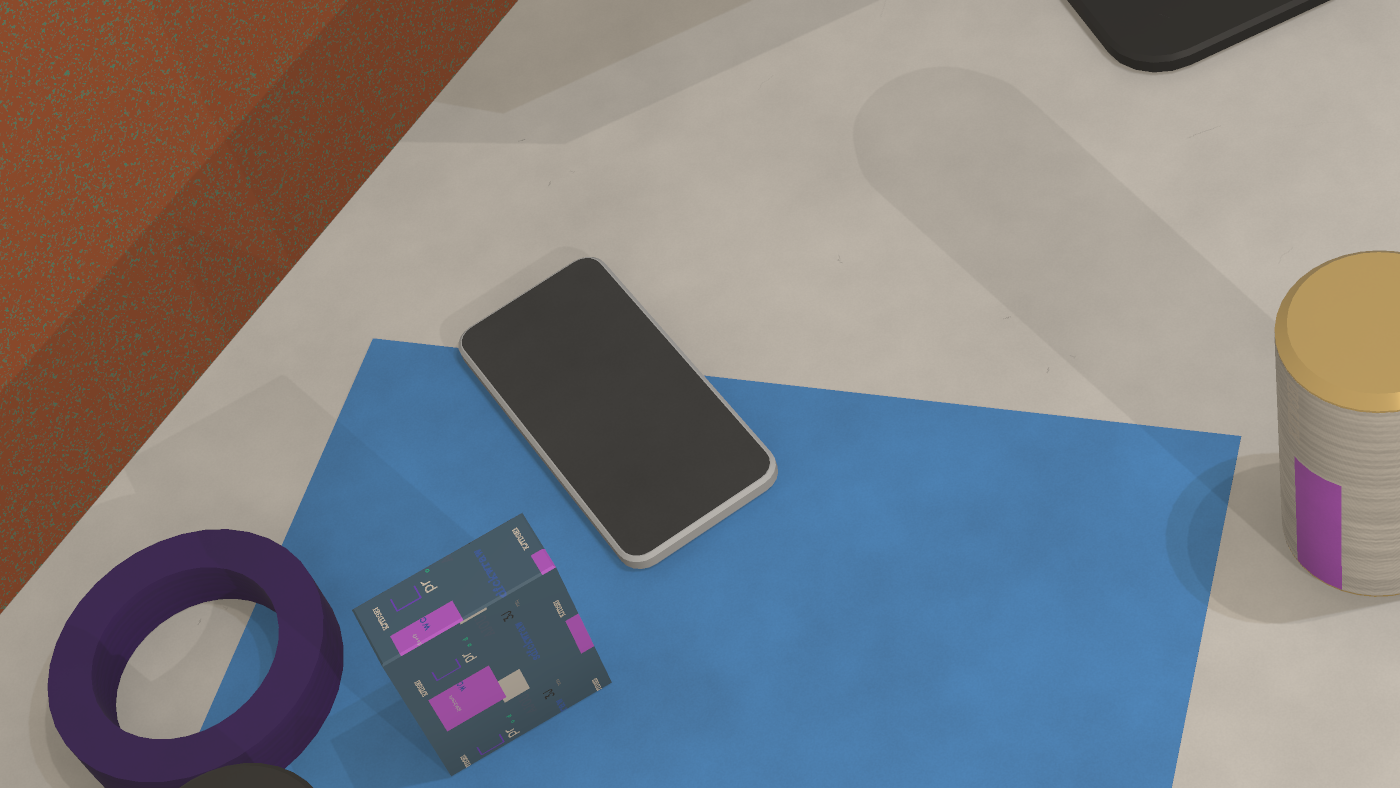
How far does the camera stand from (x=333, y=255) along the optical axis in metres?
1.074

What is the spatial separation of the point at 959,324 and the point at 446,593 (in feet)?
0.828

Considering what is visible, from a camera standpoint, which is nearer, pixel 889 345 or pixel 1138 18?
pixel 889 345

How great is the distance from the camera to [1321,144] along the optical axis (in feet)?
3.256

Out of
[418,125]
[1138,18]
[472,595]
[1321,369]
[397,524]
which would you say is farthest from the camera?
[418,125]

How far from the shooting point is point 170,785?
2.958ft

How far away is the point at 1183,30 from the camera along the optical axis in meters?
1.032

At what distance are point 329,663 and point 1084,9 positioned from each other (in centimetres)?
42.9

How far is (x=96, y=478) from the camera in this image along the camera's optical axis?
122.7 centimetres

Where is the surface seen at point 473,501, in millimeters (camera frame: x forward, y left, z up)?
(976, 91, -43)

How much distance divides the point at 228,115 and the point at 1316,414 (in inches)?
24.76

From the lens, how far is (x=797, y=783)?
2.855 ft

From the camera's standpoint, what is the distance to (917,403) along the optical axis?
3.143 feet

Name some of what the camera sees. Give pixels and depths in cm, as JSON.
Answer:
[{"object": "box", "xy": [483, 644], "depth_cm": 85.6}, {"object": "phone", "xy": [617, 412], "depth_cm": 97.7}]

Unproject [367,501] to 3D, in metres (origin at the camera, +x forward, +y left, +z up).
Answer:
(0.987, 0.136, -0.044)

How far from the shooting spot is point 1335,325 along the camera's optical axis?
2.592 feet

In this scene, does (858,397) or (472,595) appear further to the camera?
(858,397)

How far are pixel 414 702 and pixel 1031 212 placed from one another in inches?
13.17
